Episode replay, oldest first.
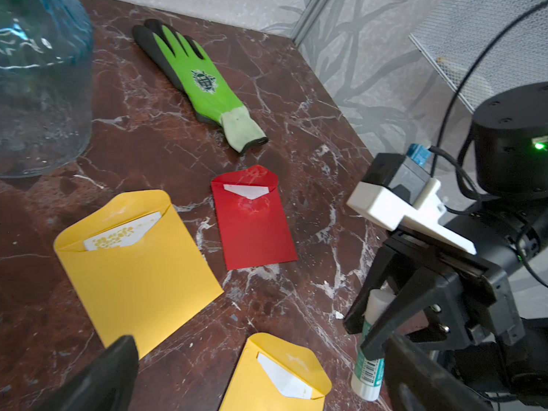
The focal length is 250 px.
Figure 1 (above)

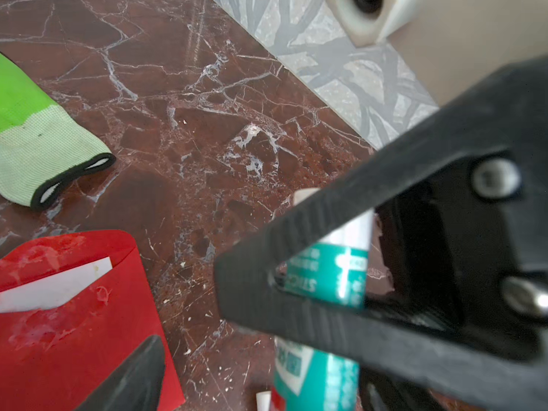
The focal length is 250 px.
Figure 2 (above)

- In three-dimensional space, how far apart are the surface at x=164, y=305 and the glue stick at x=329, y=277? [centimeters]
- I get 16.5 cm.
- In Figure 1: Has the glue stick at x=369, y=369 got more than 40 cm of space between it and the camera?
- nope
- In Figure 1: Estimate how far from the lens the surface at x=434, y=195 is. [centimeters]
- Close to 18.1 cm.
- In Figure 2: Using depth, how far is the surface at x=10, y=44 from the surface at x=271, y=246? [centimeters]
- Straight line: 36.0 cm.
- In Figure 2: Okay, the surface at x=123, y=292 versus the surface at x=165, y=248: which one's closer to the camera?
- Should be the surface at x=123, y=292.
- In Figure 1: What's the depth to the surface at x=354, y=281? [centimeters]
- It's about 39.6 cm away.
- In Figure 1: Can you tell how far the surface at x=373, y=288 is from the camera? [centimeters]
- Looks like 22.6 cm.
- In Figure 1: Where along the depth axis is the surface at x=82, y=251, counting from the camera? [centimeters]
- Maybe 20.7 cm.
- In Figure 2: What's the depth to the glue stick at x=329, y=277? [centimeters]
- 6.5 cm.
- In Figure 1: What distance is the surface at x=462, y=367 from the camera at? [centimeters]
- 40.1 cm or so.
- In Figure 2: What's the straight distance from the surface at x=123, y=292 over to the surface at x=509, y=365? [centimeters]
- Just about 20.1 cm.
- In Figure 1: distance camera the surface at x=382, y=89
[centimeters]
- Roughly 67.9 cm from the viewpoint.
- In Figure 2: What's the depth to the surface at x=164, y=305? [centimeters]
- The surface at x=164, y=305 sits about 18.5 cm away.
